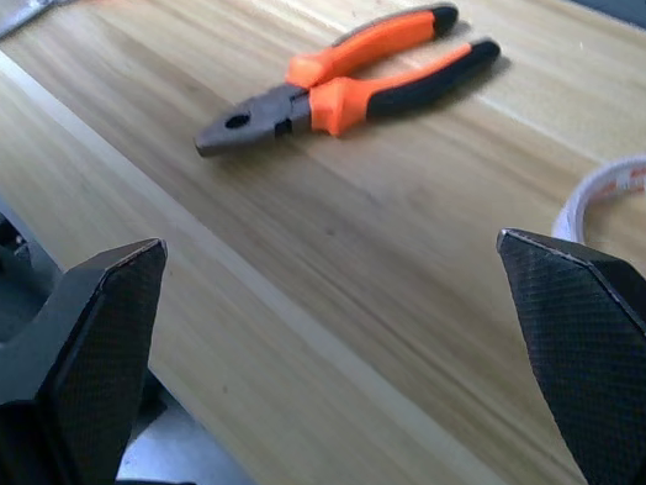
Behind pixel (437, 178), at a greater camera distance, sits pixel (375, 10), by 63 mm.
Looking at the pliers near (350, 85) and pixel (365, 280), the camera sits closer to pixel (365, 280).
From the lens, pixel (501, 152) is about 223 mm away.
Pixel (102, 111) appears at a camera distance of 242 mm.
